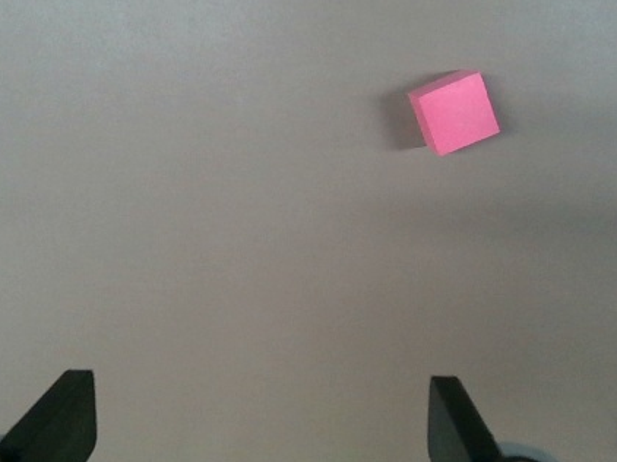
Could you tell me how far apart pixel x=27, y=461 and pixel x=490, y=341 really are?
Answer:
~594 millimetres.
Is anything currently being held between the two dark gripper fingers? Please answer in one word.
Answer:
No
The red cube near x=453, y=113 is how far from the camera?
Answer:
~511 millimetres.
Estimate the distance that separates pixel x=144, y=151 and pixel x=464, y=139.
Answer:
~322 millimetres.
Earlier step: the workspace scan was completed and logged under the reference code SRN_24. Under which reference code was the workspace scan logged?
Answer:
Reference code SRN_24
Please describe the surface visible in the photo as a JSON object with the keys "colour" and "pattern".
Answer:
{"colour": "grey", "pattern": "plain"}
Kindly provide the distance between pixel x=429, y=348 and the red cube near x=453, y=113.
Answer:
~277 millimetres.
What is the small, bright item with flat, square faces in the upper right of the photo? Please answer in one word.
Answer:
Cube
